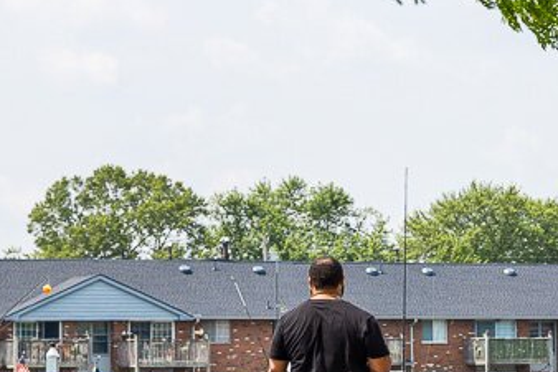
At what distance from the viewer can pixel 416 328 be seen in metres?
74.5

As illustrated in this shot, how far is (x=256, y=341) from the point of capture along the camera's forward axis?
72.8m

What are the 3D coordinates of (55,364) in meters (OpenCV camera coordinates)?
(-7.98, 6.38, 66.07)

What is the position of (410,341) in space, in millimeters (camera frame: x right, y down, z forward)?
(5089, 6023, 71115)

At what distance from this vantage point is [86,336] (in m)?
71.0

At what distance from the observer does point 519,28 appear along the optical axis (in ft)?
32.2

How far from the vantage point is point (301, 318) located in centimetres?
865

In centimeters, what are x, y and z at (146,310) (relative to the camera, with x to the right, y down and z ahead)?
(-516, 482, 7174)

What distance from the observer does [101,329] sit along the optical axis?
236ft

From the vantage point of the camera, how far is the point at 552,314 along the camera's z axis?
75534 mm

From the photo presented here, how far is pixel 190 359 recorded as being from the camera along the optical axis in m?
71.3

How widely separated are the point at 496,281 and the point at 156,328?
48.1 ft

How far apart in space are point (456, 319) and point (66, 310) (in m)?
15.6

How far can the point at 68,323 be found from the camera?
234ft
